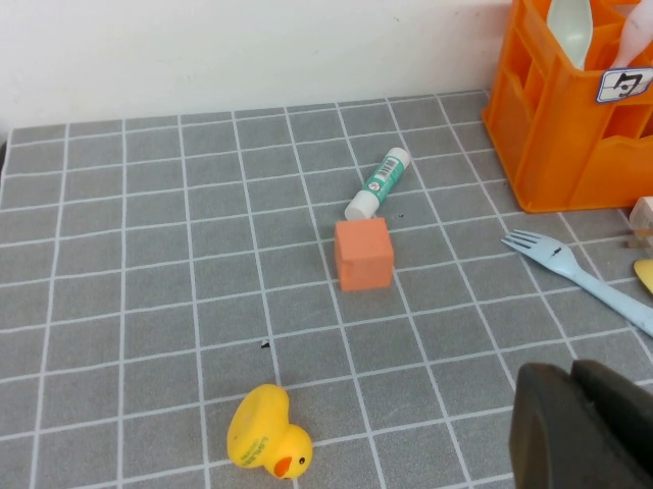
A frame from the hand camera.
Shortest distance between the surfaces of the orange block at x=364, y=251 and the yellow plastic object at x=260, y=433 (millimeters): 105
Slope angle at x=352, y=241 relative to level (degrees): 2
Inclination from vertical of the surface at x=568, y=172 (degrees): 2
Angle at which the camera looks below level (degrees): 48
